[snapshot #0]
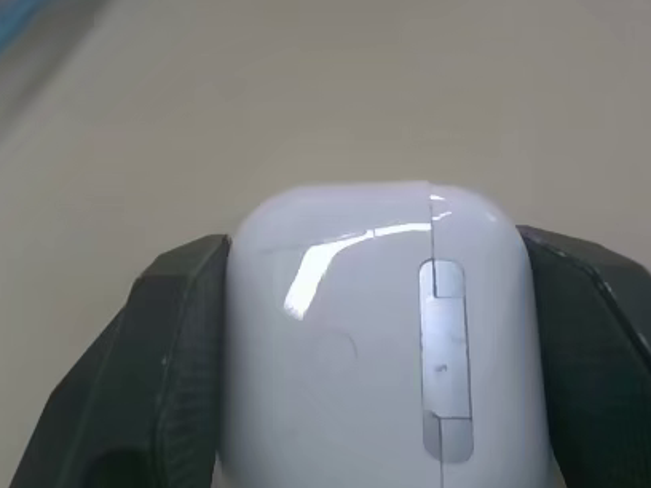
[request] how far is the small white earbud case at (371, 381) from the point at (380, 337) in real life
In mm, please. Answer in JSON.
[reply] {"answer_mm": 6}
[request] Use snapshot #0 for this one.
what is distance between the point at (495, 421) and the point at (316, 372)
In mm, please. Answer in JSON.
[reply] {"answer_mm": 23}
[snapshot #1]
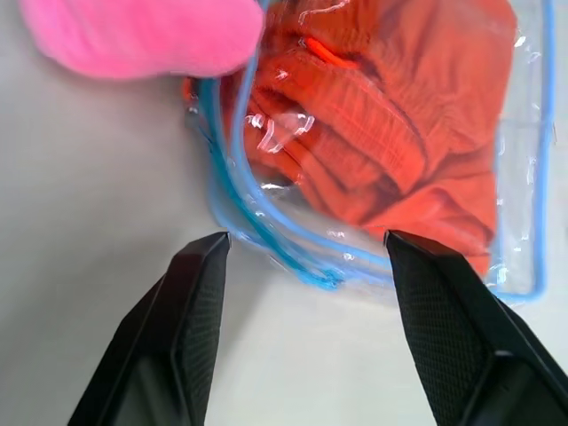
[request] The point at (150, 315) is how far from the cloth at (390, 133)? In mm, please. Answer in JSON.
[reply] {"answer_mm": 134}
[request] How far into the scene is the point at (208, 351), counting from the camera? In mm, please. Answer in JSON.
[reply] {"answer_mm": 73}
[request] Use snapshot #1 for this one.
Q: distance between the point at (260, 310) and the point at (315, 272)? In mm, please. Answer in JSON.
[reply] {"answer_mm": 30}
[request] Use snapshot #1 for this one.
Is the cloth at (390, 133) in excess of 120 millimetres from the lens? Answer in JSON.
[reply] {"answer": true}
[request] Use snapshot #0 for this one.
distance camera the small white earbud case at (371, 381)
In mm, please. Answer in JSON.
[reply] {"answer_mm": 82}
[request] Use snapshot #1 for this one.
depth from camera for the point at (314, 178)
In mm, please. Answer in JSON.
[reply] {"answer_mm": 155}
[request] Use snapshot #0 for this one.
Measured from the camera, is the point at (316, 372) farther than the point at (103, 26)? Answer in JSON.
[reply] {"answer": false}
